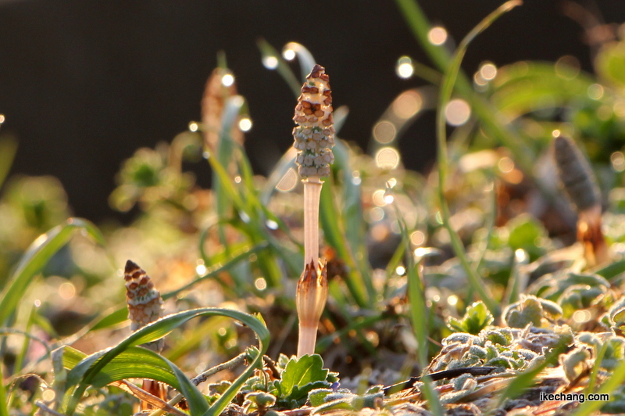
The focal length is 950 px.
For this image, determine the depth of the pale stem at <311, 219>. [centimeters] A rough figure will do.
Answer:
About 26 centimeters
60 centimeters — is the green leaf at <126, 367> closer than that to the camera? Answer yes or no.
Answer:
Yes
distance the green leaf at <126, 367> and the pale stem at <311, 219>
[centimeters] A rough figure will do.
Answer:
About 6 centimeters
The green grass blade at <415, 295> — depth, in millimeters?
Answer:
About 250 millimeters
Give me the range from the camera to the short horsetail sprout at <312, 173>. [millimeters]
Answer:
About 252 millimeters
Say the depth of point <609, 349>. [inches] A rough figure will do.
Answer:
About 9 inches
